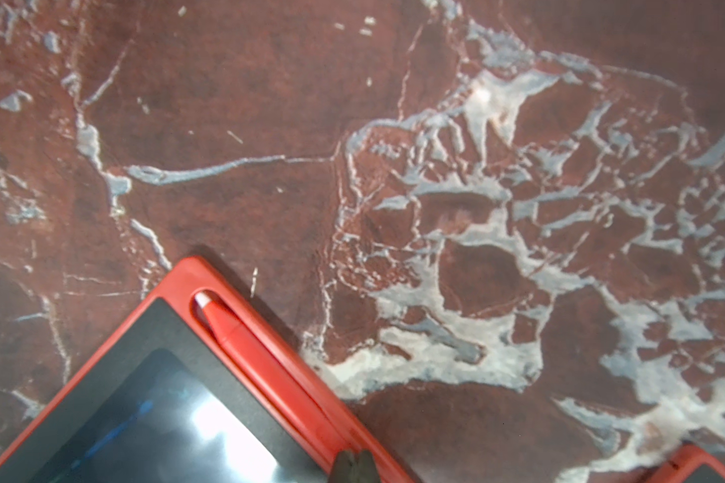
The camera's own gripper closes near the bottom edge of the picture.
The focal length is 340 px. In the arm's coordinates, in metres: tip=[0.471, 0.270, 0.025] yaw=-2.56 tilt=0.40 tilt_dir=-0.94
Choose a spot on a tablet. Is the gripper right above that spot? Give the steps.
Tablet: at (165, 472)
Where the gripper would land: (353, 450)
Gap right in the picture ~ -0.058 m
Gap up in the picture ~ -0.008 m
Picture right, in the arm's axes = (cos(yaw), sin(yaw)) = (cos(-2.56), sin(-2.56)) = (-0.836, -0.549)
Picture up, in the arm's axes = (-sin(yaw), cos(yaw)) = (0.549, -0.836)
Move = gap right * picture right + gap up * picture up = -0.058 * (-0.836, -0.549) + (-0.008) * (0.549, -0.836) = (0.044, 0.039) m
Goal = tip + move = (0.471, 0.270) + (0.044, 0.039) = (0.515, 0.309) m
Length of the move = sqrt(0.044**2 + 0.039**2) = 0.059 m
Lined up (within 0.02 m)? 0.059 >= 0.02, so no
